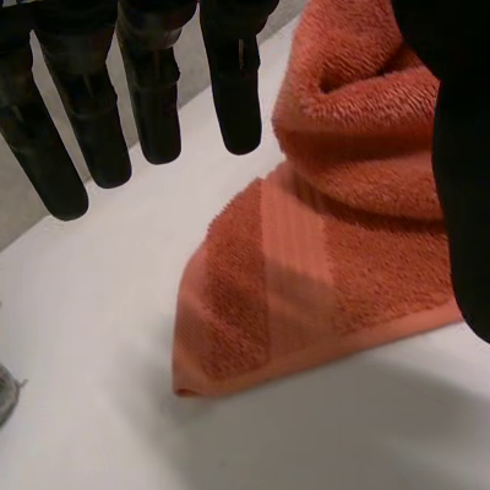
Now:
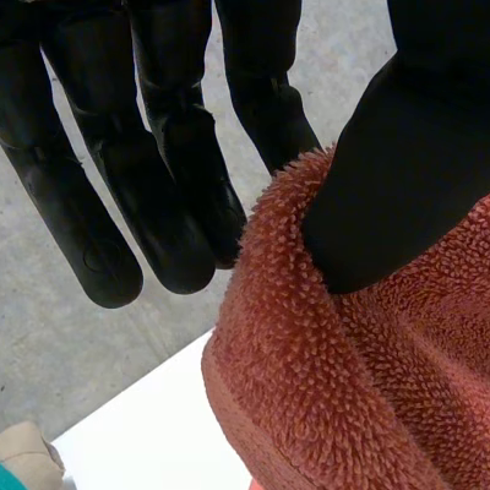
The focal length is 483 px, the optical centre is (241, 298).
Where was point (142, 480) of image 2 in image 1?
[70, 278]
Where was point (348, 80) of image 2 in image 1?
out of view
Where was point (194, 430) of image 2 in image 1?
[121, 227]
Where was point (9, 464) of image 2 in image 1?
out of view
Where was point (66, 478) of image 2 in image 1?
out of view
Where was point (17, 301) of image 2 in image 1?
out of view
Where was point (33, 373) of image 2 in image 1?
out of view
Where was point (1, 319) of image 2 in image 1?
out of view
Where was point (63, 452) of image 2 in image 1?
out of view
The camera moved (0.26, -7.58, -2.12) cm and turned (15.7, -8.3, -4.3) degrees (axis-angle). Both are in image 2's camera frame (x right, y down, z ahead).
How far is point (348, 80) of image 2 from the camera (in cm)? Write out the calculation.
Same point in image 1: out of view, so can't triangulate
Depth by eye ~ 87.2 cm
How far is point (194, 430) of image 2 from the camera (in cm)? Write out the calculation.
Same point in image 1: (121, 227)
Lens distortion: small
With the camera's turn undone = (121, 227) rotated by (-15.7, 8.3, 4.3) degrees = (194, 354)
Shift in y = 354 - 430 = -76 px
Pixels from centre = 354 - 298 = 56 px
Depth = (focal length * move down - pixels from centre * move ahead) / shift = (483 * (-7.58) - 56 * (-2.12)) / (-76) = (-3661.14 - (-118.72)) / (-76) = -3542.42 / (-76) = 46.6 cm
